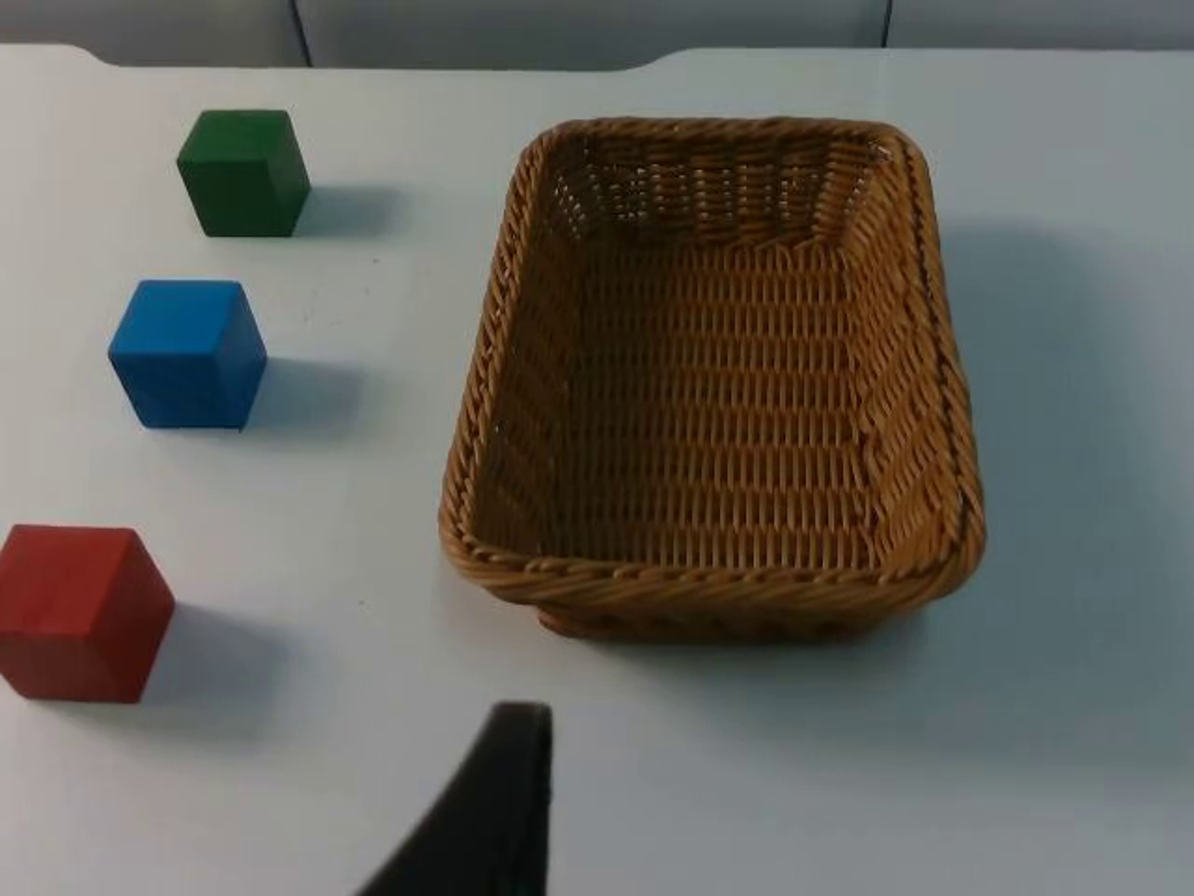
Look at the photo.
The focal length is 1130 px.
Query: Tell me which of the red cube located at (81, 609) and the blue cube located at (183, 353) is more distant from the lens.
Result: blue cube
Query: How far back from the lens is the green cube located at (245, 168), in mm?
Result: 608
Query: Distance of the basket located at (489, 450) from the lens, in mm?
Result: 444
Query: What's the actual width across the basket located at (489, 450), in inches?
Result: 7.8
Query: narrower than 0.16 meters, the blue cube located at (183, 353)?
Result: yes
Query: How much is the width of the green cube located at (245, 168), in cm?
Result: 7.1
